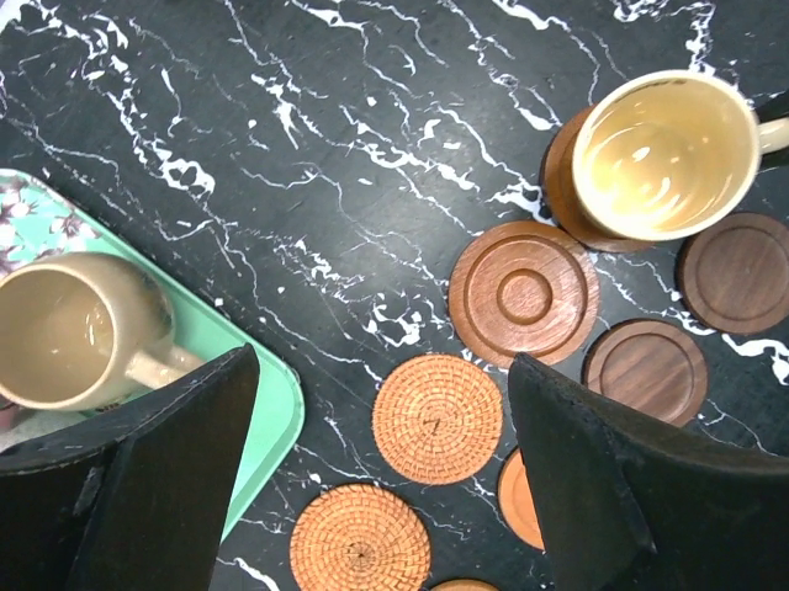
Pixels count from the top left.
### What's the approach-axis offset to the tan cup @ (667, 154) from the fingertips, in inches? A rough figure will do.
~6 in

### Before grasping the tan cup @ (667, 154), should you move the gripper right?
yes

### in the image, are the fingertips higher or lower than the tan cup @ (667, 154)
lower

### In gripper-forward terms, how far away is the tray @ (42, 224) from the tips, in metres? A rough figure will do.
~0.19 m

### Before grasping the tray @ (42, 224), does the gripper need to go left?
yes

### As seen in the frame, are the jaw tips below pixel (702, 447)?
no

